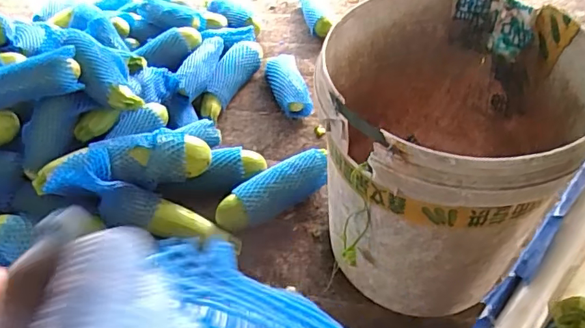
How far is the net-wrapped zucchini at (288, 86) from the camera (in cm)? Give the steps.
Edge pixels: (274, 56), (302, 118)
Physical size ≈ 14.3 cm
Apparent size = √((302 - 274)² + (118 - 56)²) = 68 px
Focal length ≈ 500 px
Depth = focal length × physical size / apparent size = 500 × 14.3 / 68 = 105.1 cm
